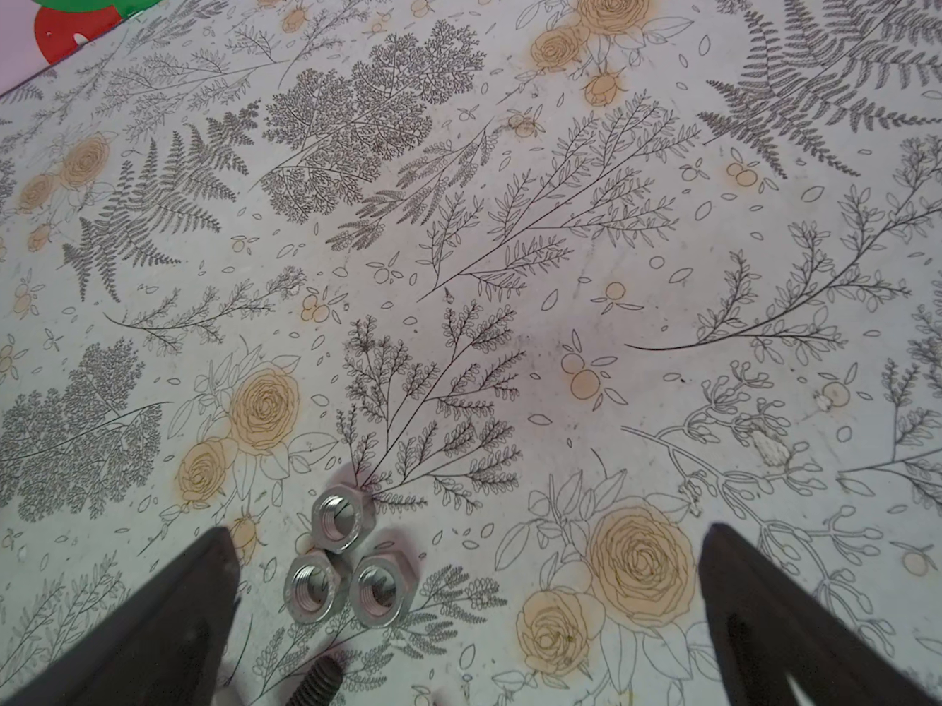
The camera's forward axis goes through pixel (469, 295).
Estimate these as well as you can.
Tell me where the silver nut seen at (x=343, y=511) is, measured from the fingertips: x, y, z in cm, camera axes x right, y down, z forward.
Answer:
(-5.6, 4.3, 11.7)
